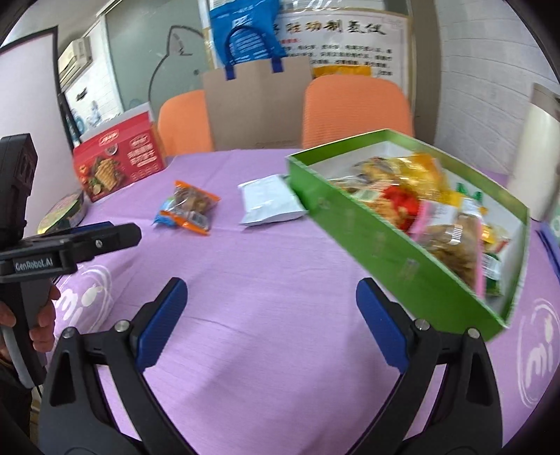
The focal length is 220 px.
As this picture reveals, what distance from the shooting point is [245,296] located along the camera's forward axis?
0.189 meters

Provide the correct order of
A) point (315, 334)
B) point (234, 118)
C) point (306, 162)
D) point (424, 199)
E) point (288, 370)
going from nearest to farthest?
point (288, 370), point (315, 334), point (424, 199), point (306, 162), point (234, 118)

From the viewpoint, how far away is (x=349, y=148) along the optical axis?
28.9 cm

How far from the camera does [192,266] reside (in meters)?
0.224

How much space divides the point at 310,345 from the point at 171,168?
0.456 m

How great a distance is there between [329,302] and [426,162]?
0.173 meters

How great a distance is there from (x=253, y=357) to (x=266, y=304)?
0.165 feet

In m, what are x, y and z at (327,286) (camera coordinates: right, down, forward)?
(0.052, 0.060, 0.185)

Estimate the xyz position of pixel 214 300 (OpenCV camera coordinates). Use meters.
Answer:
(-0.053, 0.076, 0.189)

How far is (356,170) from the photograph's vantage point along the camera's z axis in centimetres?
30.0

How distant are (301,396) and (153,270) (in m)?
0.206

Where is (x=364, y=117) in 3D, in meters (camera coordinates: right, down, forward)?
(0.285, -0.308, 0.552)

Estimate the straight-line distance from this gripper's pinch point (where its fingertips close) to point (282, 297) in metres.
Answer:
0.065

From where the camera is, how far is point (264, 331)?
16.0 centimetres

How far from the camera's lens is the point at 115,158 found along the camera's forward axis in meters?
0.385

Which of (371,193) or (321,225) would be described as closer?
(371,193)

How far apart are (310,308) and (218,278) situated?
0.316ft

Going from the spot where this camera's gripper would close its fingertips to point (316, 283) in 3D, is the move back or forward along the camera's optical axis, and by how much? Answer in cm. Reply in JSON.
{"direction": "forward", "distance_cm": 6.0}

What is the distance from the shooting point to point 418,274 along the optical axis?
0.407 feet

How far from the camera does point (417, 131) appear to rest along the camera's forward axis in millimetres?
795

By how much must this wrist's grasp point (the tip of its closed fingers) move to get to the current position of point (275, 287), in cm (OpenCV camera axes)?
(0.4, 2.6, 6.3)

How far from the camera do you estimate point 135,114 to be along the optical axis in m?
0.399

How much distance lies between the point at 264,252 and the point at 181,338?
4.81 inches

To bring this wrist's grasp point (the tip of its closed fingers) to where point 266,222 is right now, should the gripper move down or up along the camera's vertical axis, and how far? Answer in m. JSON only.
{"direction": "up", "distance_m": 0.034}

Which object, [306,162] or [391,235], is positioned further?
[306,162]

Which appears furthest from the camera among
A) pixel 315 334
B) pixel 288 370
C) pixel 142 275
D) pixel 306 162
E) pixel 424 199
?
pixel 306 162

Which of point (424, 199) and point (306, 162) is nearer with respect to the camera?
point (424, 199)
